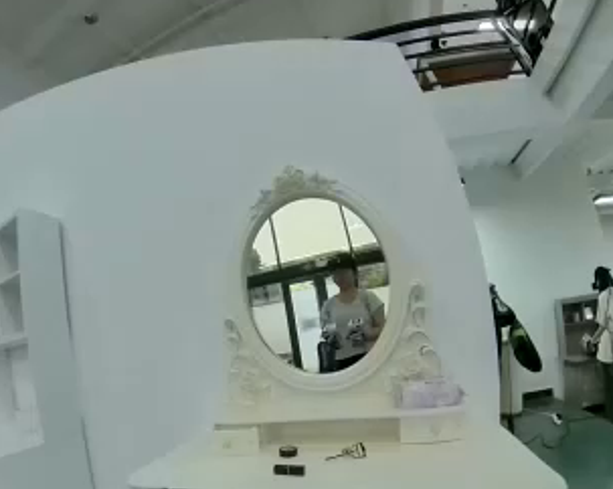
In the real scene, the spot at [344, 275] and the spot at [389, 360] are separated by 28.4 centimetres, point to point.
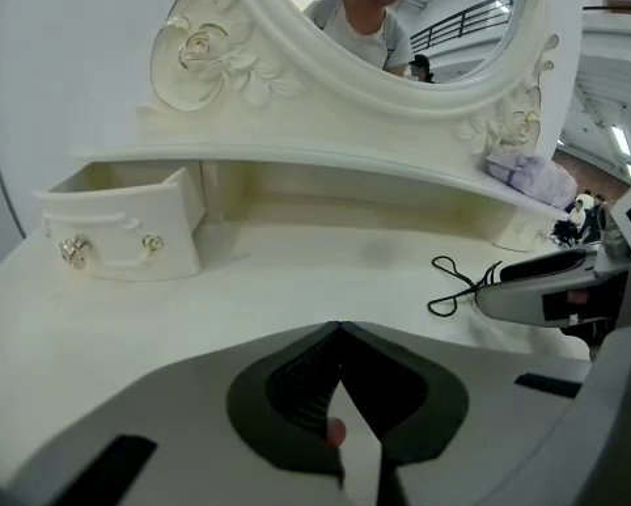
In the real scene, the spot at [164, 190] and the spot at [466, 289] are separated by 26.2 centimetres, point to point.
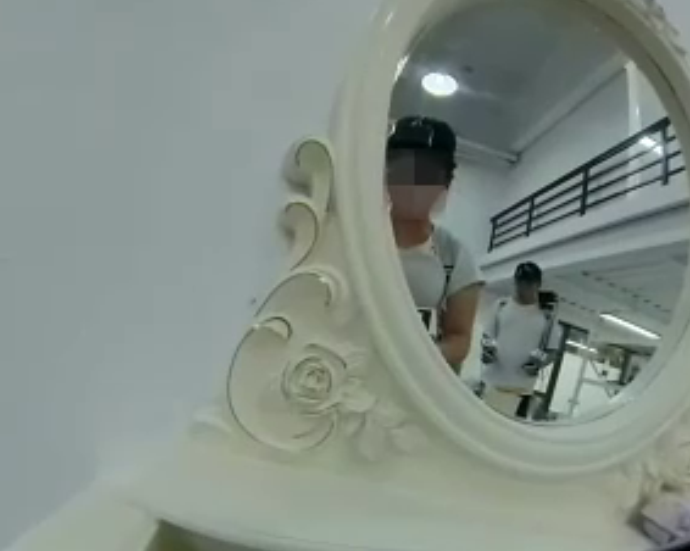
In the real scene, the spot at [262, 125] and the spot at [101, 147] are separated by 19.1 centimetres, point to point.
